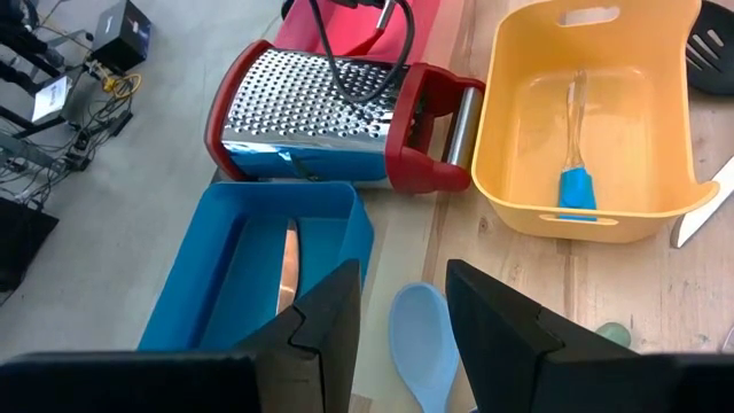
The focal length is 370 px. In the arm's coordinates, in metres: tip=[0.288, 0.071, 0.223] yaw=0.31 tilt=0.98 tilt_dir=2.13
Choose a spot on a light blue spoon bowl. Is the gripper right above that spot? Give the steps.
Light blue spoon bowl: at (424, 350)
Spot straight below the gripper: (485, 385)
Error right in the picture ≈ -0.041 m
Error up in the picture ≈ 0.026 m
Picture right, in the arm's axes = (cos(yaw), sin(yaw)) = (cos(0.31), sin(0.31)) = (0.952, 0.305)
Picture up, in the arm's axes = (-sin(yaw), cos(yaw)) = (-0.305, 0.952)
Move = error right × picture right + error up × picture up = -0.041 × (0.952, 0.305) + 0.026 × (-0.305, 0.952) = (-0.047, 0.012) m
Target = tip + move = (0.288, 0.071) + (-0.047, 0.012) = (0.241, 0.083) m
Distance to move = √((-0.047)² + 0.012²) = 0.049 m
Lined up (within 0.02 m)? 0.049 ≥ 0.02, so no
